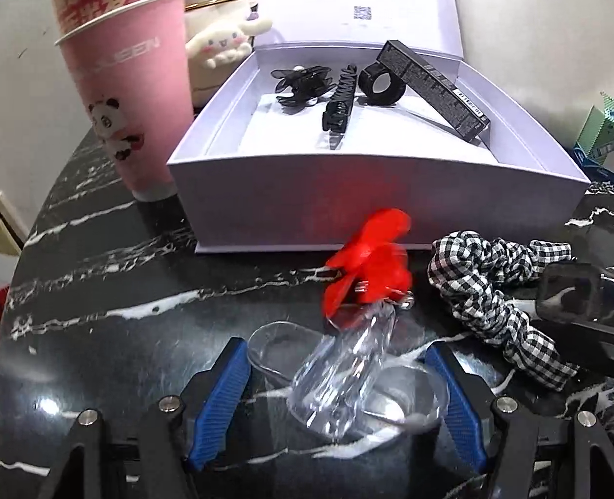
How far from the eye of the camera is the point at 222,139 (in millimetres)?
186

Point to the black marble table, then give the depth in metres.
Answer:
(115, 304), 0.142 metres

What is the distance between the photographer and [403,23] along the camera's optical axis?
0.243 metres

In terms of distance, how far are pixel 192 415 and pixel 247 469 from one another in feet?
0.141

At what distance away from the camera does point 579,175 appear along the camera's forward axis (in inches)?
4.60

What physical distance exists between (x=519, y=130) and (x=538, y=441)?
21.4 cm

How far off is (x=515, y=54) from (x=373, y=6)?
0.162 meters

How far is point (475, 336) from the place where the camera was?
4.77 inches

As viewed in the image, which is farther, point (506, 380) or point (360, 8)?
point (360, 8)

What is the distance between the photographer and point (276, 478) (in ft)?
0.293

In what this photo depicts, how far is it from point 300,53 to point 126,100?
0.197 metres

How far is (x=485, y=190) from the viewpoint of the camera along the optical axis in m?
0.123

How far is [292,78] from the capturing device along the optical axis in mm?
248

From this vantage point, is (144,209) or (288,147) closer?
(144,209)

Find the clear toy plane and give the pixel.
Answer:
(344, 383)

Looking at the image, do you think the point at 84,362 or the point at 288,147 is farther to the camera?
the point at 288,147

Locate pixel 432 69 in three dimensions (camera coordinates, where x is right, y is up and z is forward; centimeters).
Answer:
(10.7, 16.2, 21.7)

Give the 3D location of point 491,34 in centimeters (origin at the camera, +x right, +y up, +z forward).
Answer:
(19.4, 24.3, 22.1)

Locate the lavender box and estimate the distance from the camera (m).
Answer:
[385,196], 0.130 m

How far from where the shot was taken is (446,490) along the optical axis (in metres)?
0.079
